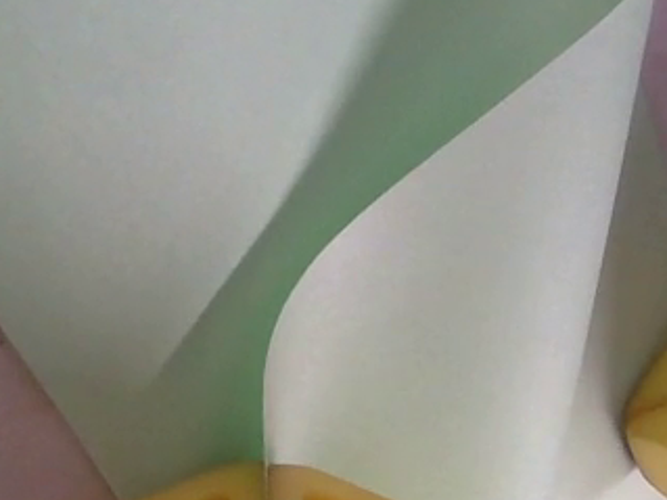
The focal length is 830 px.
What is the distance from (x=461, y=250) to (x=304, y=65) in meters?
0.033

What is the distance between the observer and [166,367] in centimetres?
8.7

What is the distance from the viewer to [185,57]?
0.271ft

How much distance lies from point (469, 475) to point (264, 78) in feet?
0.204

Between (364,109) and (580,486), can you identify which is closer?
(364,109)

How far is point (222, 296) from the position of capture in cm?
9.0

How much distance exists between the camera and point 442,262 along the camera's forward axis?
107 millimetres

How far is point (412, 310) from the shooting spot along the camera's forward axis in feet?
0.347

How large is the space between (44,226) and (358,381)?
4.4 cm

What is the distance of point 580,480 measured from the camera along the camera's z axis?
0.136m

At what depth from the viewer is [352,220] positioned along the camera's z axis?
0.099m

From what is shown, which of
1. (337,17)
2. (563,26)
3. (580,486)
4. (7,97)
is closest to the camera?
(7,97)

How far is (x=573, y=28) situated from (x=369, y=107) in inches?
1.49

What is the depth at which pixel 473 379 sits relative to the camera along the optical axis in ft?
0.372

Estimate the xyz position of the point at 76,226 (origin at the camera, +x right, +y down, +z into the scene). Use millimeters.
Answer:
(-25, -2, 79)

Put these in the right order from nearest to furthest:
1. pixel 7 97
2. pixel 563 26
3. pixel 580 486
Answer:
1. pixel 7 97
2. pixel 563 26
3. pixel 580 486

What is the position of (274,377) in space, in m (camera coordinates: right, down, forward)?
(-0.007, 0.014, 0.095)

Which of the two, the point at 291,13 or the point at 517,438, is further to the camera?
the point at 517,438

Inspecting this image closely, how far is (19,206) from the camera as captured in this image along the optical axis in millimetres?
75

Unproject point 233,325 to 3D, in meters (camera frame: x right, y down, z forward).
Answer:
(-0.011, 0.008, 0.091)

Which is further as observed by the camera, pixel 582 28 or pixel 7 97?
pixel 582 28
